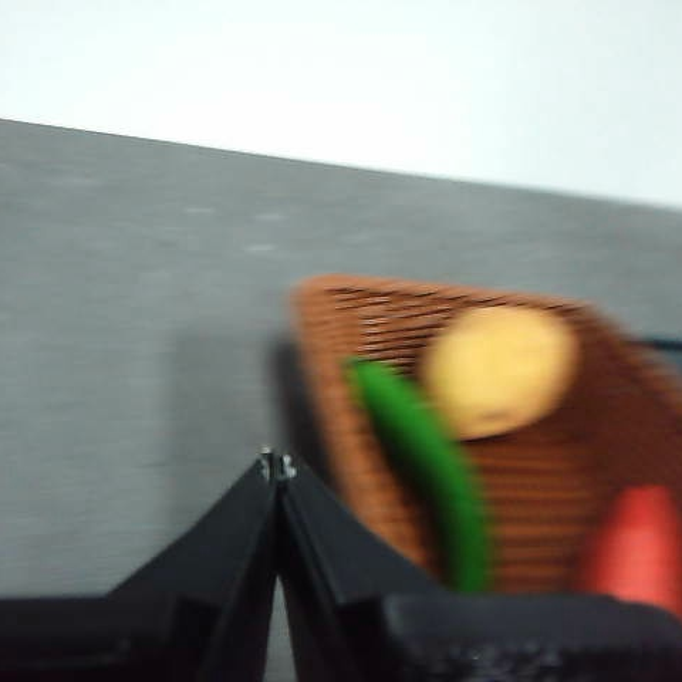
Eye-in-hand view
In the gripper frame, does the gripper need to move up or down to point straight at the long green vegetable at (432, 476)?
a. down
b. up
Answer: a.
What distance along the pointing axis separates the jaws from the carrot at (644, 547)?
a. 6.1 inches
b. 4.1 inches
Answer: b.
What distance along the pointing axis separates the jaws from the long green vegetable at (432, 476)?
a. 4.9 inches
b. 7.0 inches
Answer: a.
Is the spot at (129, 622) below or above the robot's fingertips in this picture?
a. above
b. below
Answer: b.
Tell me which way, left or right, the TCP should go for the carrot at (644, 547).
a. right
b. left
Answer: a.
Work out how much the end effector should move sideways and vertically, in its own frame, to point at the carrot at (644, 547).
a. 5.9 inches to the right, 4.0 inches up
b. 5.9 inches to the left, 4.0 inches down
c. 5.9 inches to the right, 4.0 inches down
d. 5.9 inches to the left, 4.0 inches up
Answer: c.
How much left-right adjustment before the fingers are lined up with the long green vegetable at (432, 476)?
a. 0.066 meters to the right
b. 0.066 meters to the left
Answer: a.
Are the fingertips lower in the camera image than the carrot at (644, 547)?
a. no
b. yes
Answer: a.
